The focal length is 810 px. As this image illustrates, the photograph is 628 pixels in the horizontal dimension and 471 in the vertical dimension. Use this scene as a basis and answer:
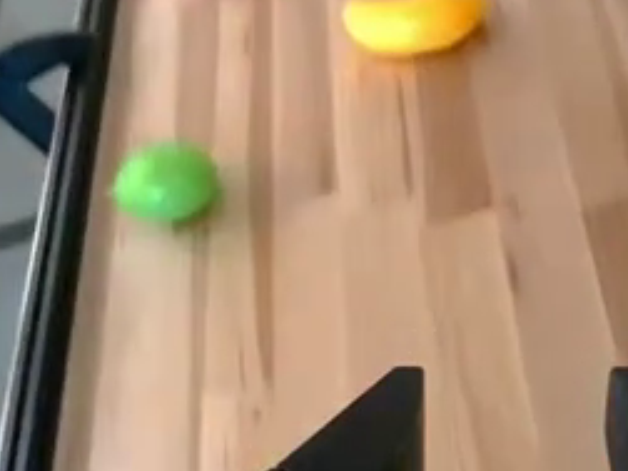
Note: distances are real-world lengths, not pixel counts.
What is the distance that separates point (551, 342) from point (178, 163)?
0.25 metres

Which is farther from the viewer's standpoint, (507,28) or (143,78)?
(143,78)

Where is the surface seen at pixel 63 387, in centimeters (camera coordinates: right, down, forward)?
(-14.1, 8.8, 49.2)

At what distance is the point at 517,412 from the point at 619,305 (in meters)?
0.07

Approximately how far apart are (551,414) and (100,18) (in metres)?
0.50

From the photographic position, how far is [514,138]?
43.5 centimetres

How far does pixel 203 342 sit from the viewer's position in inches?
18.02

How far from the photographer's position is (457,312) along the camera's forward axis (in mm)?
395

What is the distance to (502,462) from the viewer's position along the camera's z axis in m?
0.34

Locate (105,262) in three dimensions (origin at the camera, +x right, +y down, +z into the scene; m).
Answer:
(-0.126, 0.018, 0.535)

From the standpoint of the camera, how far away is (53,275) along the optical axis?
0.53 metres

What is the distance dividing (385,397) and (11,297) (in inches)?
82.11

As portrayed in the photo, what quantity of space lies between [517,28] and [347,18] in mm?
109

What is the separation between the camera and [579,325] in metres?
0.36

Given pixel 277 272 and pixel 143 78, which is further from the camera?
pixel 143 78

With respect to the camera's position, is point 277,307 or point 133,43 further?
point 133,43

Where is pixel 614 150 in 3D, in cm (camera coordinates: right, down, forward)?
(15.5, -4.4, 40.0)

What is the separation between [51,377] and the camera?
19.34 inches

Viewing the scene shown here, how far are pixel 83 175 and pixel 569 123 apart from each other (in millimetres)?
338

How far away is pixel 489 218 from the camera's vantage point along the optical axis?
1.360 feet

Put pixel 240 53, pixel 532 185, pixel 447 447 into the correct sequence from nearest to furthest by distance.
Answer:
pixel 447 447 < pixel 532 185 < pixel 240 53

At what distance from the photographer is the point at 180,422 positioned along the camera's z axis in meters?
0.44

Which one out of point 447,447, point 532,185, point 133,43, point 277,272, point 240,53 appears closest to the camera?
point 447,447
